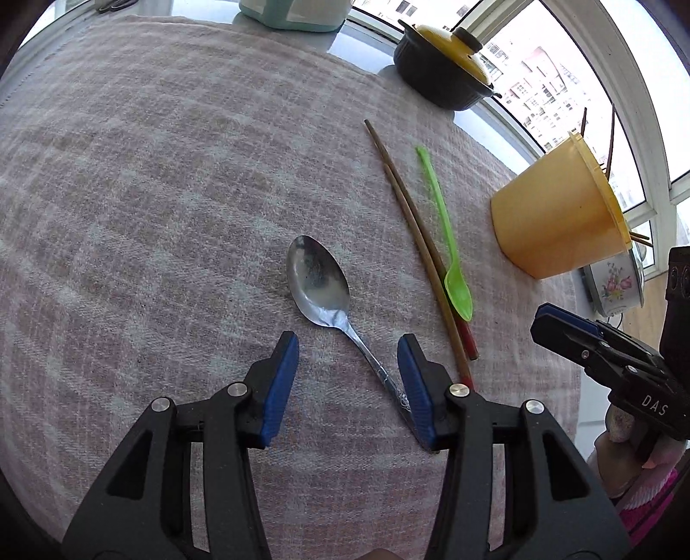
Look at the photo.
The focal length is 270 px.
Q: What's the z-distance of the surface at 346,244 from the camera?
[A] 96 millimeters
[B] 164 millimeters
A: B
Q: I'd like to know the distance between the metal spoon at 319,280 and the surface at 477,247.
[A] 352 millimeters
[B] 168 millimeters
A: B
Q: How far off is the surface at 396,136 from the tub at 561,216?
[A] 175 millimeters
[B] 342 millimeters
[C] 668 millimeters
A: A
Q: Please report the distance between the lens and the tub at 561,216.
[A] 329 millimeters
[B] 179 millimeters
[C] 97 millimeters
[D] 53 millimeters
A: B
